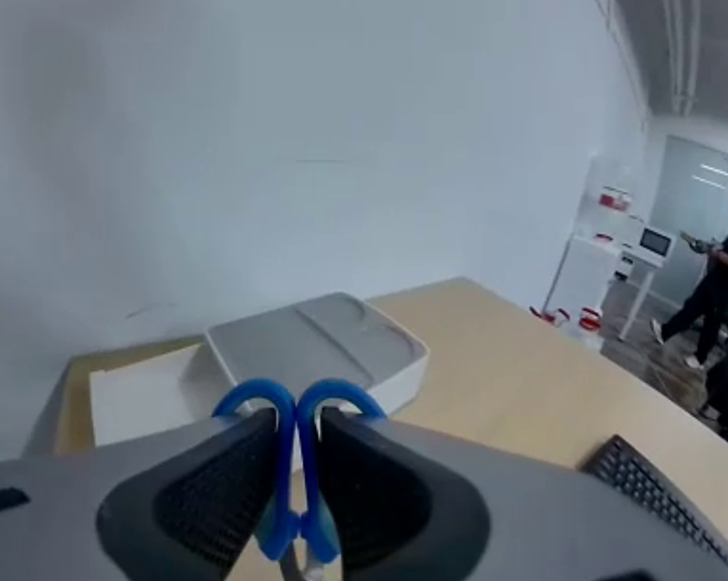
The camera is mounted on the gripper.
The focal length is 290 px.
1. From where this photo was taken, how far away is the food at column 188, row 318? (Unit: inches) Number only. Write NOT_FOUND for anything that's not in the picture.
NOT_FOUND
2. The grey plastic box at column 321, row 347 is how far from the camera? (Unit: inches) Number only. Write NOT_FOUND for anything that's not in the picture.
14.2
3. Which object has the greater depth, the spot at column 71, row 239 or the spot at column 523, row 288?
spot at column 523, row 288
